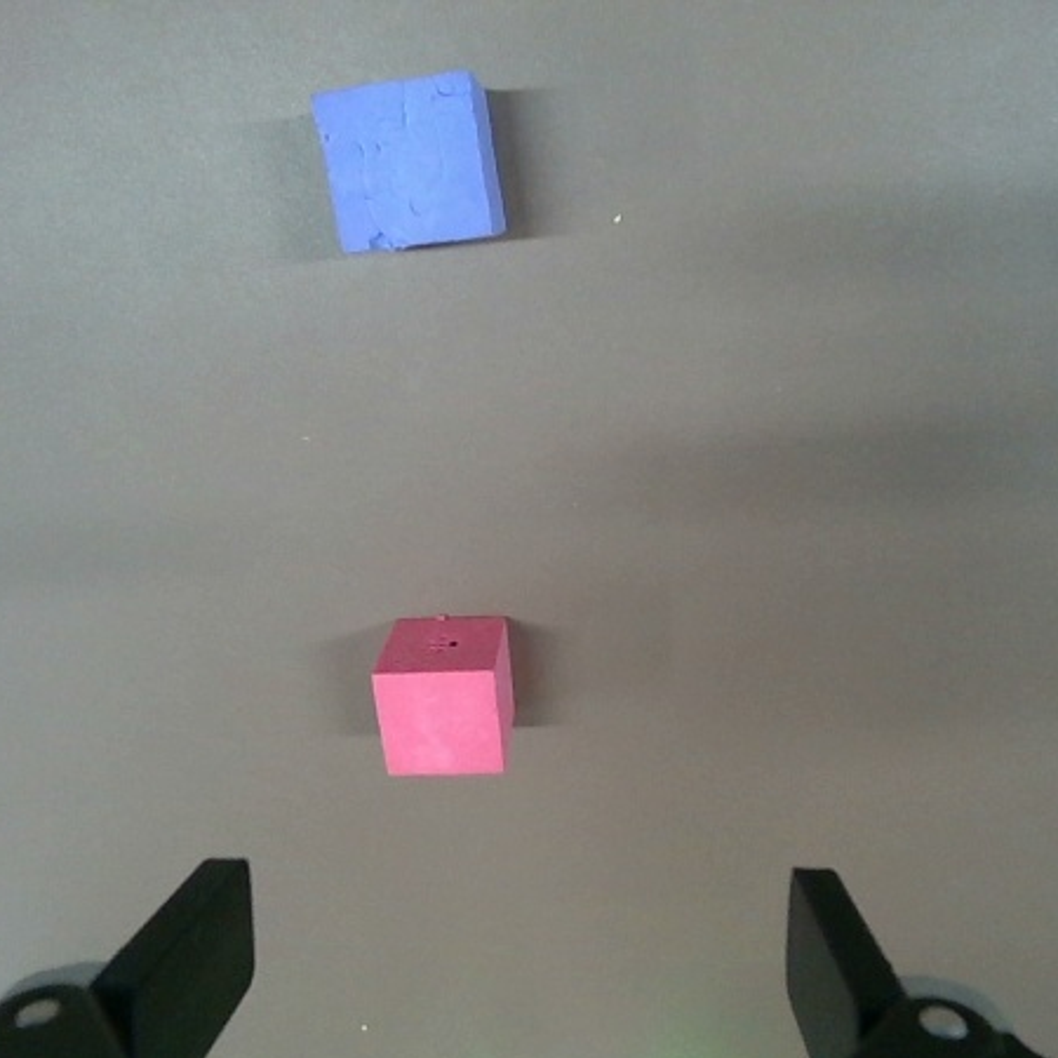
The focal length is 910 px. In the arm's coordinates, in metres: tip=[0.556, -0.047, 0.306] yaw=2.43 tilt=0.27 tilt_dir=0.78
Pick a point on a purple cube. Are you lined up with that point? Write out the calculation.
Purple cube: at (410, 161)
Where the gripper would land: (569, 480)
Error right in the picture ~ -0.056 m
Error up in the picture ~ 0.145 m
Picture right, in the arm's axes = (cos(yaw), sin(yaw)) = (cos(2.43), sin(2.43)) = (-0.757, 0.653)
Picture up, in the arm's axes = (-sin(yaw), cos(yaw)) = (-0.653, -0.757)
Move = error right * picture right + error up * picture up = -0.056 * (-0.757, 0.653) + 0.145 * (-0.653, -0.757) = (-0.052, -0.146) m
Goal = tip + move = (0.556, -0.047) + (-0.052, -0.146) = (0.504, -0.193) m
Distance to move = sqrt((-0.052)**2 + (-0.146)**2) = 0.155 m
Lined up (within 0.02 m)? 0.155 >= 0.02, so no
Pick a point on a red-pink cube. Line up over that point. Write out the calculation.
Red-pink cube: at (443, 697)
Where the gripper would land: (569, 480)
Error right in the picture ~ -0.063 m
Error up in the picture ~ -0.092 m
Picture right, in the arm's axes = (cos(yaw), sin(yaw)) = (cos(2.43), sin(2.43)) = (-0.757, 0.653)
Picture up, in the arm's axes = (-sin(yaw), cos(yaw)) = (-0.653, -0.757)
Move = error right * picture right + error up * picture up = -0.063 * (-0.757, 0.653) + (-0.092) * (-0.653, -0.757) = (0.108, 0.029) m
Goal = tip + move = (0.556, -0.047) + (0.108, 0.029) = (0.664, -0.018) m
Distance to move = sqrt(0.108**2 + 0.029**2) = 0.112 m
Already lined up (within 0.02 m)? 0.112 >= 0.02, so no
